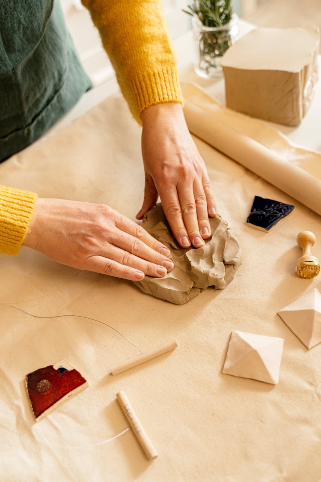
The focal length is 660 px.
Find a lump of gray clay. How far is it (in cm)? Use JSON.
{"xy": [191, 260], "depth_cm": 82.3}
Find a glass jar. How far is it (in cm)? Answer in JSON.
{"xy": [212, 46], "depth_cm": 105.4}
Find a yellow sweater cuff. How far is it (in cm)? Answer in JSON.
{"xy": [153, 89], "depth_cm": 89.9}
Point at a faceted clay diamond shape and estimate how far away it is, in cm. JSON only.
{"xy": [254, 357], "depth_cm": 74.4}
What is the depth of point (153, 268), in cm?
81.3
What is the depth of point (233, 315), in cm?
79.5
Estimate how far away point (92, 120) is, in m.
1.052
